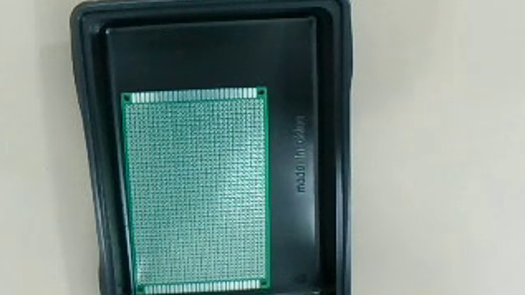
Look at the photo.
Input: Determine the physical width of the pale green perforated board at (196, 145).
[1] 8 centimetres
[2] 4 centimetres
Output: 1
